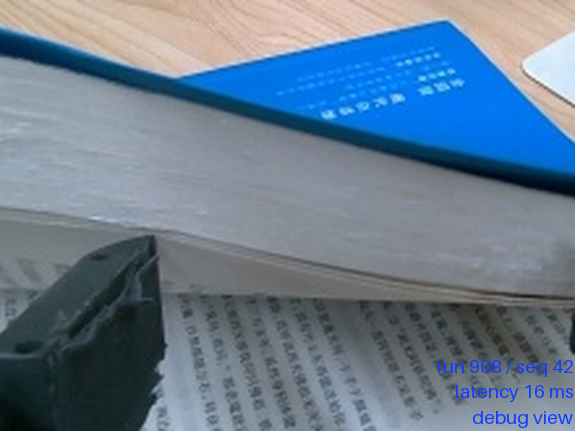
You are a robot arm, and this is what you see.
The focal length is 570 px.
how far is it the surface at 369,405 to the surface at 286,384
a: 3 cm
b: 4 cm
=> a
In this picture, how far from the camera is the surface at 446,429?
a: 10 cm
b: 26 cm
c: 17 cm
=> c
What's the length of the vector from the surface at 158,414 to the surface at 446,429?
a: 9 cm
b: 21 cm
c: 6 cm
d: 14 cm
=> a
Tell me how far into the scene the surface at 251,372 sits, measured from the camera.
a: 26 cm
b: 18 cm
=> b
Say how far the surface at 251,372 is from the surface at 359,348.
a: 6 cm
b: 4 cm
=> b
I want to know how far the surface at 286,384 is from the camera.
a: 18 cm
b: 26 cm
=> a
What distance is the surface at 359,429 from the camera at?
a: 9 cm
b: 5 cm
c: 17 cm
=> c
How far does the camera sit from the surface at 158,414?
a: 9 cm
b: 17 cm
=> b
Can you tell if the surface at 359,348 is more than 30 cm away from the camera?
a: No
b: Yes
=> a
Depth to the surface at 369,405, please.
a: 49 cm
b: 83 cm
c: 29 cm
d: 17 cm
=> d
